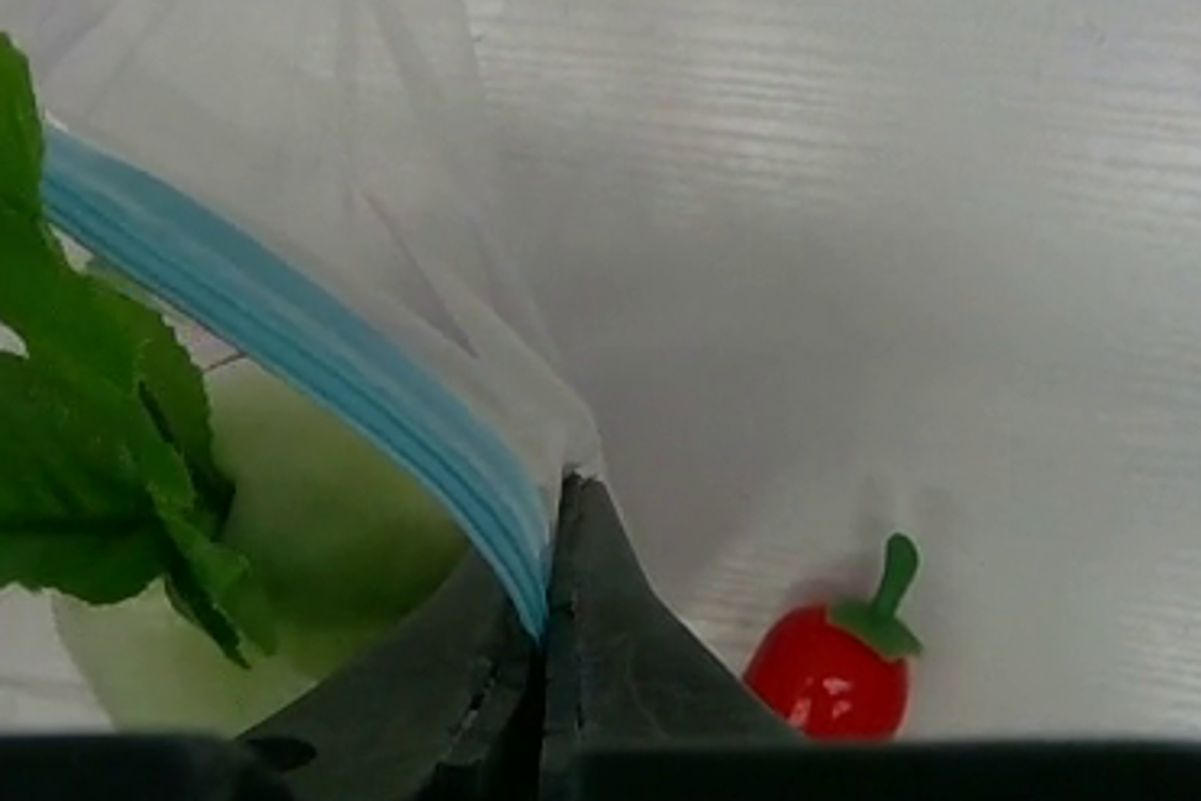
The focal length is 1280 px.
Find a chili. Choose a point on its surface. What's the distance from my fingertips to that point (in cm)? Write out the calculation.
Where the fingertips would meet: pixel (559, 514), depth ≈ 14.9 cm
Chili: pixel (834, 670), depth ≈ 24.6 cm
Forward = object depth - fingertip depth = 24.6 - 14.9 = 9.7 cm
Right of the fingertips ≈ 5.0 cm
Down from the fingertips ≈ 4.3 cm
Distance = √(forward² + right² + down²) = √(9.7² + 5.0² + 4.3²) = 11.7 cm
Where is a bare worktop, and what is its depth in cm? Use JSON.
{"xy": [1115, 50], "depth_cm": 24.1}
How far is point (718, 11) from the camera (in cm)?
26.1
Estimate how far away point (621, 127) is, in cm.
26.9
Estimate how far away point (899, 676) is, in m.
0.248
